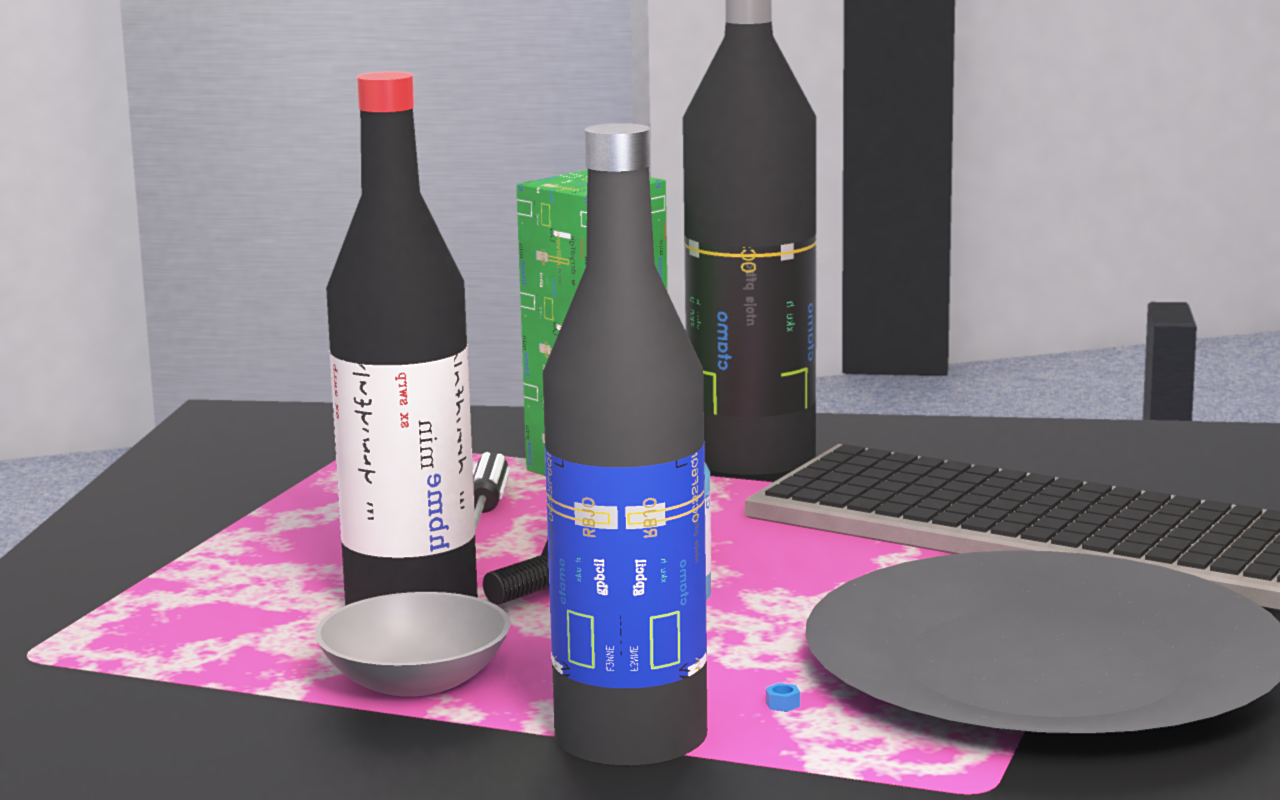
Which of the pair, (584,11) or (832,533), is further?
(584,11)

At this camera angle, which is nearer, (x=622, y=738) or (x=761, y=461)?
(x=622, y=738)

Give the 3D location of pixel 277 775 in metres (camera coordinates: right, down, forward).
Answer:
(-0.174, 0.180, 1.092)

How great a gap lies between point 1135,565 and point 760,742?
0.947 ft

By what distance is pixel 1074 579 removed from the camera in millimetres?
1285

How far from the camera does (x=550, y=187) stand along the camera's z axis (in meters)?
1.47

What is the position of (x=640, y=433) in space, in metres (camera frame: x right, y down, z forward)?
(0.000, 0.015, 1.049)

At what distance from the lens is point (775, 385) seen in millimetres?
1506

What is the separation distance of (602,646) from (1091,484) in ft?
1.54

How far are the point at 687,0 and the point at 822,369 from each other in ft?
2.58

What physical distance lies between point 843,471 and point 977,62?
10.205 ft

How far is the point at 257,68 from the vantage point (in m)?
3.19

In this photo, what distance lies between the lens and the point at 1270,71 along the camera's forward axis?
4.64m

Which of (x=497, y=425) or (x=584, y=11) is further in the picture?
(x=584, y=11)

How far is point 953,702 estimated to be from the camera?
3.745ft

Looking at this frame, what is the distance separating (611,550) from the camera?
41.90 inches

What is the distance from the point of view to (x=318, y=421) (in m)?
1.66
